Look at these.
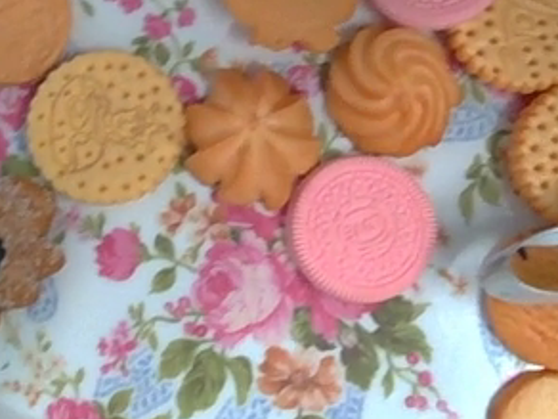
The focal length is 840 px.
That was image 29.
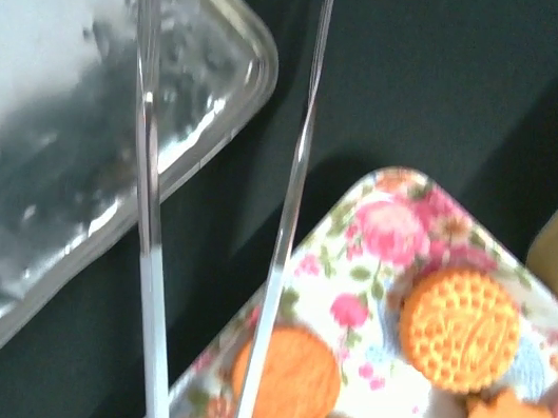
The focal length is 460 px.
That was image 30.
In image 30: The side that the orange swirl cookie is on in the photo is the right.
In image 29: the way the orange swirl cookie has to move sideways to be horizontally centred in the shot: left.
